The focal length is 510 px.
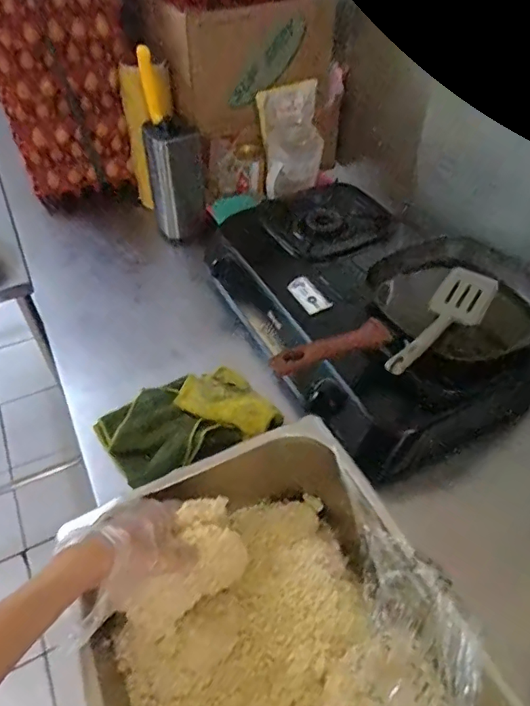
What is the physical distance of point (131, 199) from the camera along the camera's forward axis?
4.134ft

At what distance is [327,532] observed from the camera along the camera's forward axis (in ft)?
2.142

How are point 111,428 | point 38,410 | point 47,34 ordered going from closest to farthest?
point 111,428
point 47,34
point 38,410

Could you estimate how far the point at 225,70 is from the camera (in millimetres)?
1057

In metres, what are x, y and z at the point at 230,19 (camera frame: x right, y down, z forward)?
(-0.069, -0.660, 1.006)

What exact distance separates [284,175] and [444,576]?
2.823ft

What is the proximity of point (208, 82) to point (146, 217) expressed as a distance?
332mm

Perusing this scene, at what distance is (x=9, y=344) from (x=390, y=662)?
6.888 feet

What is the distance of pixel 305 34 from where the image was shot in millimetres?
1116

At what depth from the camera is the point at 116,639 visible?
0.518 m

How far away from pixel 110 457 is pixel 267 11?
36.68 inches

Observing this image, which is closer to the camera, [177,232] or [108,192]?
[177,232]

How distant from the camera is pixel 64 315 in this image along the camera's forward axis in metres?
1.033

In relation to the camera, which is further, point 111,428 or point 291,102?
point 291,102

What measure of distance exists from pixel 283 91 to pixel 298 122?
0.088 meters

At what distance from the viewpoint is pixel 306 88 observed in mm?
1114

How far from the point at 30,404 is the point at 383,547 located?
79.73 inches

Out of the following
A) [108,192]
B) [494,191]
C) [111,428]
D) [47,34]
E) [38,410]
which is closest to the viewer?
[111,428]

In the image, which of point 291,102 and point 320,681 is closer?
point 320,681

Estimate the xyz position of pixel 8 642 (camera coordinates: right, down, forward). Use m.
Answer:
(-0.193, 0.218, 0.383)

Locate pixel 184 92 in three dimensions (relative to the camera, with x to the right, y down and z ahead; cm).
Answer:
(-16.5, -53.2, 103.6)

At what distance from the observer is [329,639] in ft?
1.747

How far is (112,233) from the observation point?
120.1 cm
